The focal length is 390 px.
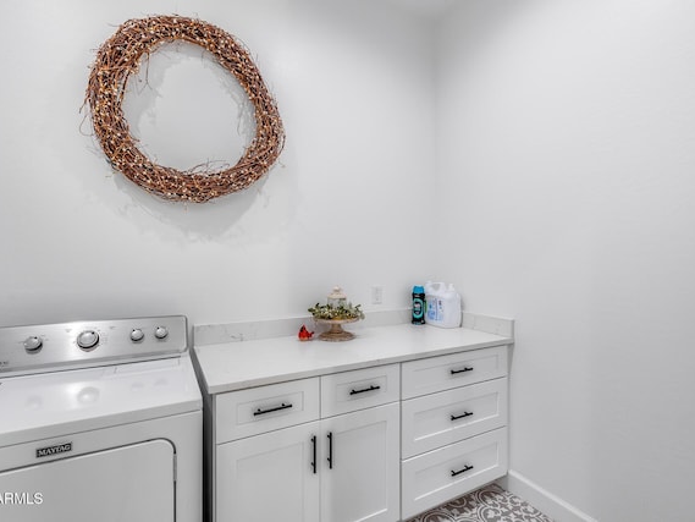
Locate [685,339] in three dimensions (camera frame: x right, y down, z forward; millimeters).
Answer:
(1173, 271, 1352)

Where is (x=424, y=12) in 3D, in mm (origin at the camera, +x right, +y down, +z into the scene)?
(461, -1485, 2333)

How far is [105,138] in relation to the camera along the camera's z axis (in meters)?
1.51

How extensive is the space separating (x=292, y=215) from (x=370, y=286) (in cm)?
60

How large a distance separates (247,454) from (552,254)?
1.51 metres

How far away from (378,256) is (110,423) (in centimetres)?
152

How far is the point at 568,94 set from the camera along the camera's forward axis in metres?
1.71

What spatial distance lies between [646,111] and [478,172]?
2.64 feet

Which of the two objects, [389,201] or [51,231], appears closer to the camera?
[51,231]

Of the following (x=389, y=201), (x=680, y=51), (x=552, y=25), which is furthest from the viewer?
(x=389, y=201)

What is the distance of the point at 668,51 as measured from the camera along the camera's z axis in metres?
1.38

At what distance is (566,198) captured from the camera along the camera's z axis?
1.72m

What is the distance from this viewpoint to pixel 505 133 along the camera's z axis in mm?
1991

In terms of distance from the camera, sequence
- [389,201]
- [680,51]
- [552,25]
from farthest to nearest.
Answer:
[389,201]
[552,25]
[680,51]

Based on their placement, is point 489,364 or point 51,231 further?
point 489,364

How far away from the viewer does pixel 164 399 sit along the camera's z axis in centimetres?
111

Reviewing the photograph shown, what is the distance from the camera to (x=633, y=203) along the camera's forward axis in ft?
4.88

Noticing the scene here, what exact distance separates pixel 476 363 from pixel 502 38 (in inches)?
64.7

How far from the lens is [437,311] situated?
219 centimetres

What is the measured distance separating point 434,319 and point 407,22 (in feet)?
5.78

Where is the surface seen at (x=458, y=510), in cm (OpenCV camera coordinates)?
(52, 117, 184)

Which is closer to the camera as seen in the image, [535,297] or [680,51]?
[680,51]

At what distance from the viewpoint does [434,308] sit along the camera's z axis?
2220 millimetres
